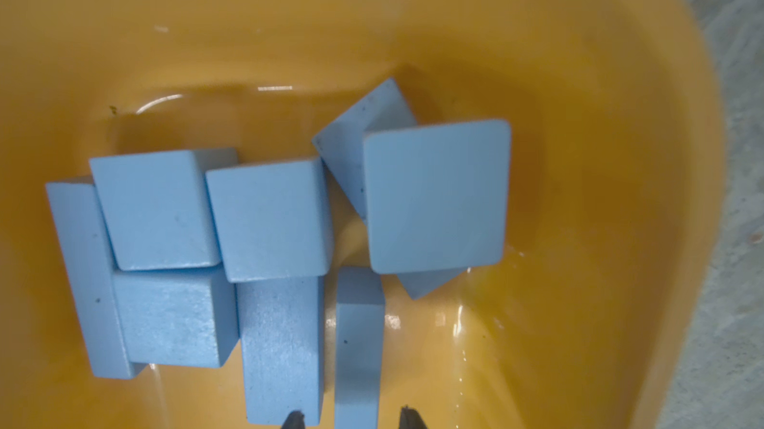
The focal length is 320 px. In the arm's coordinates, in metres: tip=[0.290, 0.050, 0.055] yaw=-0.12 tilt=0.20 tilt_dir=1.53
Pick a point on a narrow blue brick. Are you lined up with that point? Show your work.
Narrow blue brick: at (353, 369)
Going straight down, the gripper lands at: (356, 391)
Gap right in the picture ≈ -0.001 m
Gap up in the picture ≈ 0.008 m
Picture right, in the arm's axes = (cos(yaw), sin(yaw)) = (cos(-0.12), sin(-0.12)) = (0.993, -0.120)
Picture up, in the arm's axes = (-sin(yaw), cos(yaw)) = (0.120, 0.993)
Move = gap right · picture right + gap up · picture up = -0.001 · (0.993, -0.120) + 0.008 · (0.120, 0.993) = (0.000, 0.008) m
Goal = tip + move = (0.290, 0.050) + (0.000, 0.008) = (0.290, 0.058) m
Length of the move = √(0.000² + 0.008²) = 0.008 m
Lined up (within 0.02 m)? 0.008 < 0.02, so yes
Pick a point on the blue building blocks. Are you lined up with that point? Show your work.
Blue building blocks: at (271, 219)
Going straight down, the gripper lands at: (356, 391)
Gap right in the picture ≈ -0.024 m
Gap up in the picture ≈ 0.055 m
Picture right, in the arm's axes = (cos(yaw), sin(yaw)) = (cos(-0.12), sin(-0.12)) = (0.993, -0.120)
Picture up, in the arm's axes = (-sin(yaw), cos(yaw)) = (0.120, 0.993)
Move = gap right · picture right + gap up · picture up = -0.024 · (0.993, -0.120) + 0.055 · (0.120, 0.993) = (-0.017, 0.057) m
Goal = tip + move = (0.290, 0.050) + (-0.017, 0.057) = (0.273, 0.107) m
Length of the move = √((-0.017)² + 0.057²) = 0.059 m
Lined up (within 0.02 m)? 0.059 ≥ 0.02, so no
